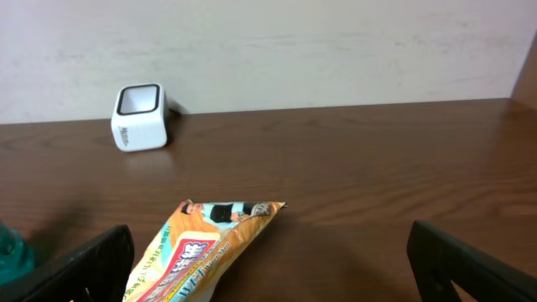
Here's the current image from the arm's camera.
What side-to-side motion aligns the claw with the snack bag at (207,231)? 5.5 centimeters left
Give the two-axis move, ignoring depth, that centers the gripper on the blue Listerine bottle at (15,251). 24.1 centimeters left / 12.5 centimeters down
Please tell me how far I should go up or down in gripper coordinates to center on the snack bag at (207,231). 10.3 centimeters down
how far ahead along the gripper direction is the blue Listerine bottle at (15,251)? around 12.2 centimeters
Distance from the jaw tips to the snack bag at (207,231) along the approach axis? around 12.6 centimeters
